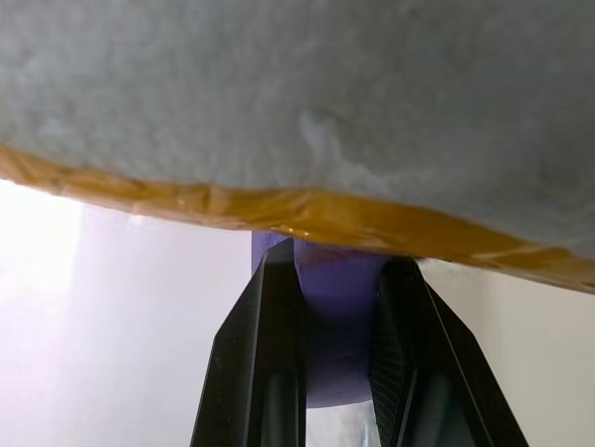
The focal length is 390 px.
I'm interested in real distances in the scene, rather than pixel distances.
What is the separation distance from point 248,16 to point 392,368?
5.8 cm

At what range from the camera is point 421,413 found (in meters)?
0.064

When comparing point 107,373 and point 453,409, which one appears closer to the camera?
point 453,409

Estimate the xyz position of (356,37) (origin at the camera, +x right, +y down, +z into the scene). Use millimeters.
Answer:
(7, -23, 47)

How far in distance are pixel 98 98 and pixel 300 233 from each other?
3.4 centimetres

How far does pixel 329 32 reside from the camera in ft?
0.153

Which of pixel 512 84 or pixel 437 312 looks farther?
pixel 437 312

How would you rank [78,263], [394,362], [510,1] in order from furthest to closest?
[78,263], [394,362], [510,1]

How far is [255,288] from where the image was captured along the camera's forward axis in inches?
2.84

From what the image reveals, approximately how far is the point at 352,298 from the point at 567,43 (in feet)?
0.162

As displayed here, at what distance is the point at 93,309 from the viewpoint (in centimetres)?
38.9

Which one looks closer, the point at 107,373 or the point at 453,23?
the point at 453,23

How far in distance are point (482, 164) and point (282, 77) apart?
30 mm

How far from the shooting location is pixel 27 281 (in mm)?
376

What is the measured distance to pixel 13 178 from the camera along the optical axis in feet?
0.206

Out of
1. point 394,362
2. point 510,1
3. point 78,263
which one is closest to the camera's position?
point 510,1

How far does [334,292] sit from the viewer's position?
0.072 metres

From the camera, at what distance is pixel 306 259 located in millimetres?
69

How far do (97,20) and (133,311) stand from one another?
396 mm

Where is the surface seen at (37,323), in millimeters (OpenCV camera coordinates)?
(-256, 98, 378)

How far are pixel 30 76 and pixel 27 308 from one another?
0.411 m

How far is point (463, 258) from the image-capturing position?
63 mm

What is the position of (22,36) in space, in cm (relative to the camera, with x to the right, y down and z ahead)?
(-3.4, -2.3, 4.8)
